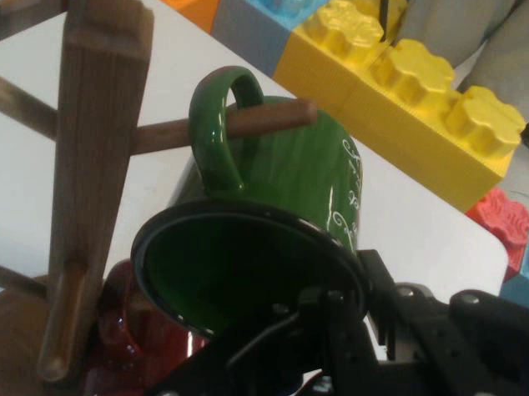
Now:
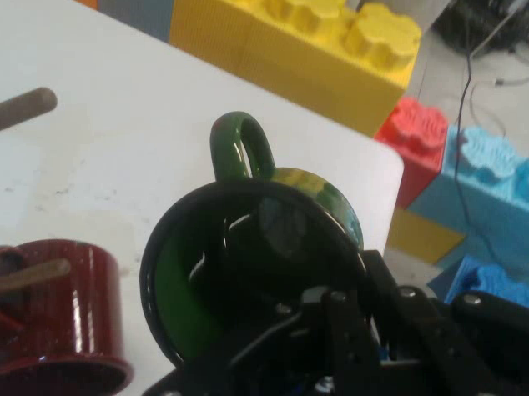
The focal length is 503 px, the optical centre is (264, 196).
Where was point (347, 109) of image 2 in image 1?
[434, 186]
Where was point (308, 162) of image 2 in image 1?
[410, 233]
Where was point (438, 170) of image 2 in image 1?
[517, 270]
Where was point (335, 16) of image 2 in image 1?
[443, 92]
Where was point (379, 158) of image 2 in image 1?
[484, 245]
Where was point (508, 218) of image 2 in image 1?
out of view
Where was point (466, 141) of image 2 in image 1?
out of view
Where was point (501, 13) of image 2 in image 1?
out of view
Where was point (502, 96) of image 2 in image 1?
out of view
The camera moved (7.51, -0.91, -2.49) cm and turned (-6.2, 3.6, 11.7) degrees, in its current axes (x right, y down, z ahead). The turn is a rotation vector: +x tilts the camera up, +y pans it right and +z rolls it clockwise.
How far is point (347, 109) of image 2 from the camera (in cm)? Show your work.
Same point in image 1: (434, 186)
Lens distortion: small
Without the rotation = (434, 186) rotated by (6.2, -3.6, -11.7) degrees = (390, 101)
Disparity in x = 390 − 347 = 43 px
Pixels from centre = 390 − 264 = 126 px
Depth = (focal length × move right − pixels from centre × move ahead) / disparity = (503 × 7.51 − 126 × (-2.49)) / 43 = (3777.53 − (-313.74)) / 43 = 4091.27 / 43 = 95.1 cm
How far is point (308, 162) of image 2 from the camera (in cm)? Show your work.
Same point in image 1: (410, 233)
Lens distortion: small
Without the rotation = (410, 233) rotated by (6.2, -3.6, -11.7) degrees = (375, 152)
Disparity in x = 375 − 308 = 67 px
Pixels from centre = 375 − 264 = 111 px
Depth = (focal length × move right − pixels from centre × move ahead) / disparity = (503 × 7.51 − 111 × (-2.49)) / 67 = (3777.53 − (-276.39)) / 67 = 4053.92 / 67 = 60.5 cm
